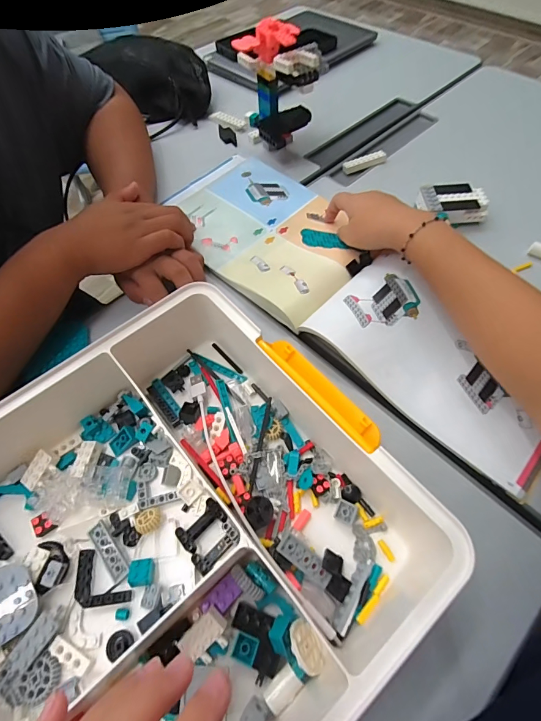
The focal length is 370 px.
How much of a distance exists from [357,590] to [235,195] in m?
0.485

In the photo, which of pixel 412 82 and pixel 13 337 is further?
pixel 412 82

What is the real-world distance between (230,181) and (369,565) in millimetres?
508

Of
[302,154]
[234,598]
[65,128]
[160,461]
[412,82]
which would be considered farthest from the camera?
[412,82]

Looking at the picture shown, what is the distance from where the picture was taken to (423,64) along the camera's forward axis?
768mm

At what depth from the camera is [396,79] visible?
796 millimetres

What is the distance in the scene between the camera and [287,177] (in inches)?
20.98

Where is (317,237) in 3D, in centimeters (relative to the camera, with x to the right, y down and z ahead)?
(6.0, -15.9, 47.3)

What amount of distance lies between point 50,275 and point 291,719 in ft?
1.350

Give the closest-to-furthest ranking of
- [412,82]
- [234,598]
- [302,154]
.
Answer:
[234,598] < [302,154] < [412,82]

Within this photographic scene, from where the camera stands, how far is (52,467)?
0.317 m

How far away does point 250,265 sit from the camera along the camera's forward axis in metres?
0.445

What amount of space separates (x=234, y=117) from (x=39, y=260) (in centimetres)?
44.6

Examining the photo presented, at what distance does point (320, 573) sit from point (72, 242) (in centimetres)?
37.9

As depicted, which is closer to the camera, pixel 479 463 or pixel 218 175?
pixel 479 463

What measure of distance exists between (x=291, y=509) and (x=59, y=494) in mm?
193

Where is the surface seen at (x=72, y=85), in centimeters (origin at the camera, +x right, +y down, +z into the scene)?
(-26.0, -36.1, 48.3)

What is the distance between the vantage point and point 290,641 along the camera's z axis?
0.243 metres

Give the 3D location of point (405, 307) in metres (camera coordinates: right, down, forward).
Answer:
(0.143, -0.056, 0.388)

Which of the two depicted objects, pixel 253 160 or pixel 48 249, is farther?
pixel 253 160

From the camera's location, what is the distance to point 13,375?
1.249 ft

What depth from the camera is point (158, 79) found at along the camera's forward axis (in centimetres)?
61.2

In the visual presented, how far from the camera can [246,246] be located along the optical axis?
1.528 ft
